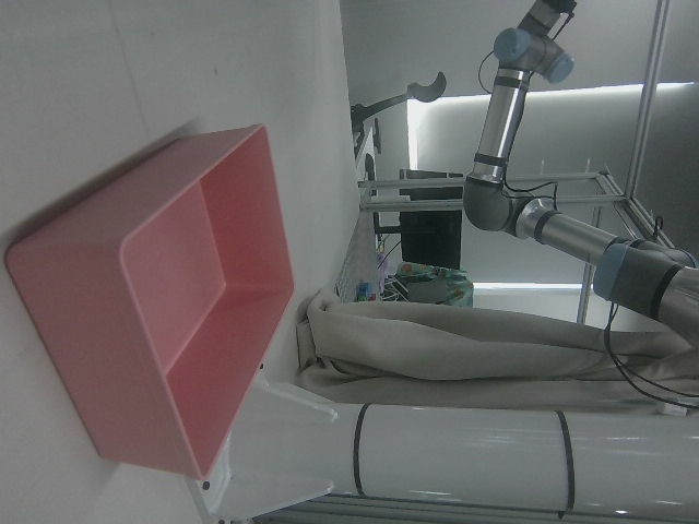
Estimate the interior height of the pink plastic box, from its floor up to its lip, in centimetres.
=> 9.9 centimetres
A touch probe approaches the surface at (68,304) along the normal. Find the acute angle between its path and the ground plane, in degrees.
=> 4 degrees
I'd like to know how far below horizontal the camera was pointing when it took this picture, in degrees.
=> 11 degrees
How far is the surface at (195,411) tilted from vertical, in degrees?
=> 1 degree
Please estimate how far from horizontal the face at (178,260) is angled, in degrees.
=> 0 degrees
